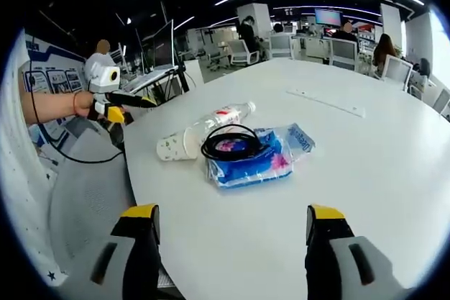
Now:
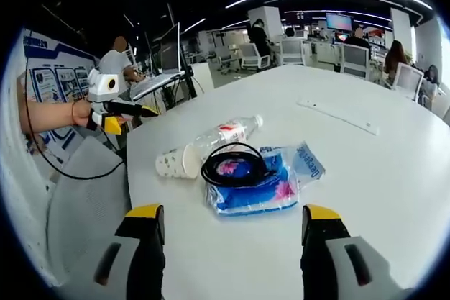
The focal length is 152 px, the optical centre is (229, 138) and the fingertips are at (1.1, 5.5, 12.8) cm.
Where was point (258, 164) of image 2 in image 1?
[253, 142]
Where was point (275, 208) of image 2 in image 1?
[272, 177]
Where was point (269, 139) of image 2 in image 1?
[261, 122]
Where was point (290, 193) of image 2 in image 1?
[285, 164]
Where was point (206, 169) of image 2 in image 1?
[206, 147]
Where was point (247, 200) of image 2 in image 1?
[246, 171]
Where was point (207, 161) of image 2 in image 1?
[206, 141]
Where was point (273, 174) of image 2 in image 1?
[268, 147]
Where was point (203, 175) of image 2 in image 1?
[203, 153]
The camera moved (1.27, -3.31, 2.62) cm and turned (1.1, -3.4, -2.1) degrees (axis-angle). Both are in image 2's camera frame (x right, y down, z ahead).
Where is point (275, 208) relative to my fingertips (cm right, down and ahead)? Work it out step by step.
In image 1: (272, 177)
Lens distortion: too large to triangulate
Depth by eye: about 20.0 cm
Right of the camera: about 6.8 cm
Down from the camera: about 10.3 cm
Offset = (right, down, depth) - fingertips = (6.8, 10.3, 20.0) - (1.1, 5.5, 12.8) = (5.7, 4.8, 7.2) cm
Between the fingers? no
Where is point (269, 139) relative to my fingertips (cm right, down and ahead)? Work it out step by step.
In image 1: (261, 122)
Lens distortion: small
Without the rotation = (261, 122) rotated by (-1.1, 3.4, 2.1) degrees = (271, 126)
Parallax in y = 126 - 139 = -13 px
Pixels from centre = 126 - 138 = -12 px
Depth = (focal length * move down - pixels from centre * move ahead) / parallax = (152 * (-3.31) - (-12) * 2.62) / (-13) = (-503.12 - (-31.44)) / (-13) = -471.68 / (-13) = 36.3 cm
Right of the camera: about 9.7 cm
Down from the camera: about 0.1 cm
Offset = (right, down, depth) - fingertips = (9.7, 0.1, 36.3) - (1.1, 5.5, 12.8) = (8.6, -5.4, 23.5) cm
Between the fingers? no
